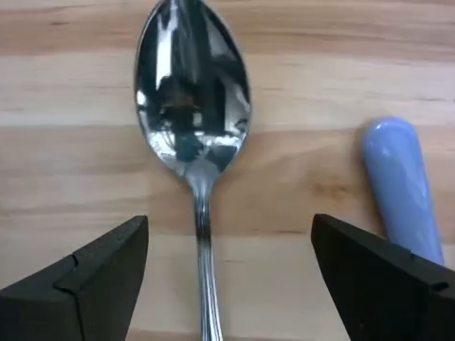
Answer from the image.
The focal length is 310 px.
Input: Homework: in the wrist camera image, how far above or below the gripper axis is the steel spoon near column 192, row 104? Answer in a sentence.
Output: For the arm to point straight at the steel spoon near column 192, row 104, its up/down shift in the gripper's own frame is 4.2 centimetres up.
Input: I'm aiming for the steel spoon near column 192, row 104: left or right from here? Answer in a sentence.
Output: In the photo, the steel spoon near column 192, row 104 is found to the left of the gripper.
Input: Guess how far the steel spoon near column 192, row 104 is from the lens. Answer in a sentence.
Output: Looking through the camera, the steel spoon near column 192, row 104 is about 10.0 centimetres away.
